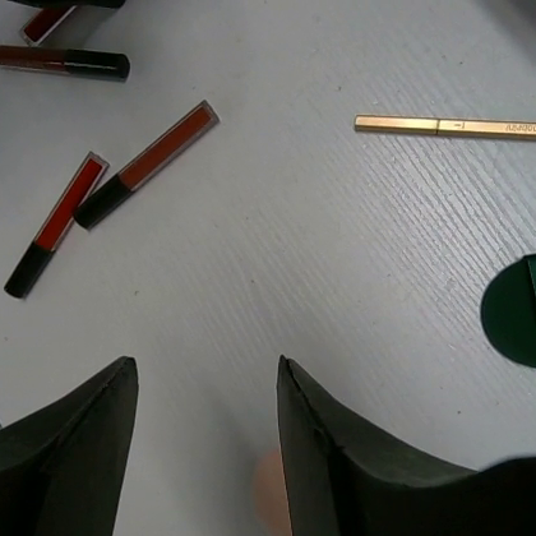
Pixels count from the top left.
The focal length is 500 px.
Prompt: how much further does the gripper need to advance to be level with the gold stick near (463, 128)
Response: About 138 millimeters.

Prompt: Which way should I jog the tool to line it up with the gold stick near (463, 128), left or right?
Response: It's right for the gold stick near (463, 128).

